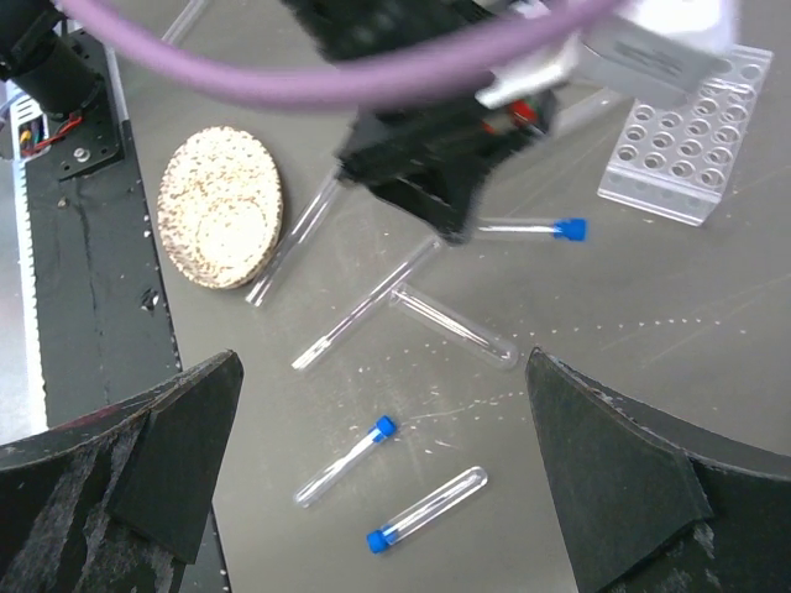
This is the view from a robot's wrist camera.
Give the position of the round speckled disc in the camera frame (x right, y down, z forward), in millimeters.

[-155, -92, 427]

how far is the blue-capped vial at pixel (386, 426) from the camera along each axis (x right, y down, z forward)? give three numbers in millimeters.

[-6, 86, 330]

